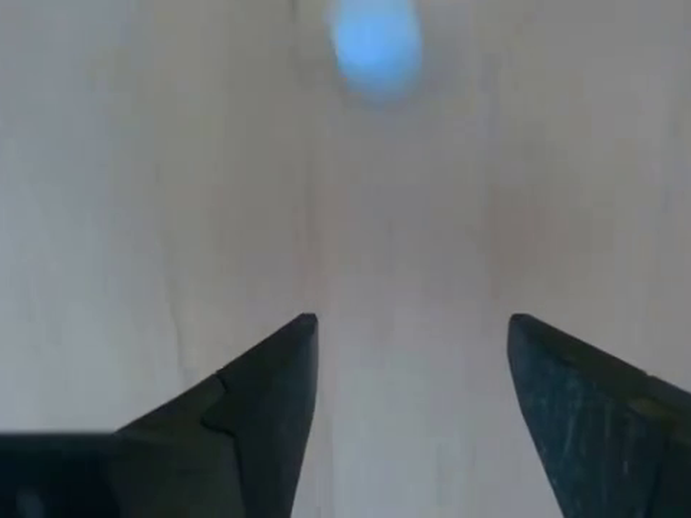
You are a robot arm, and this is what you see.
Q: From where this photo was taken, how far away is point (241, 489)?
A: 0.067 m
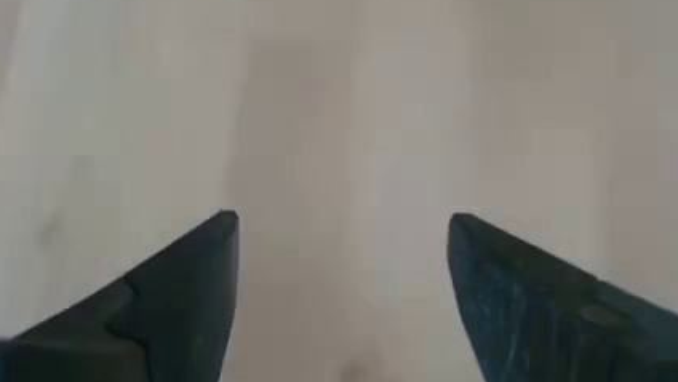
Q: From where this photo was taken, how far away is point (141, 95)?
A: 0.197 m
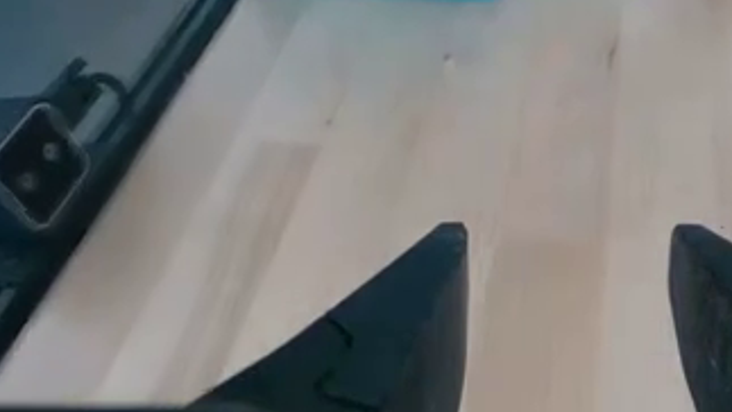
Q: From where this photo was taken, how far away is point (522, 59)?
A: 0.384 m
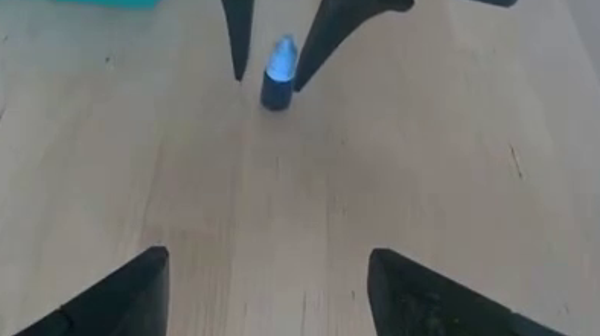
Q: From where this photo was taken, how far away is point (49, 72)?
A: 0.289 m
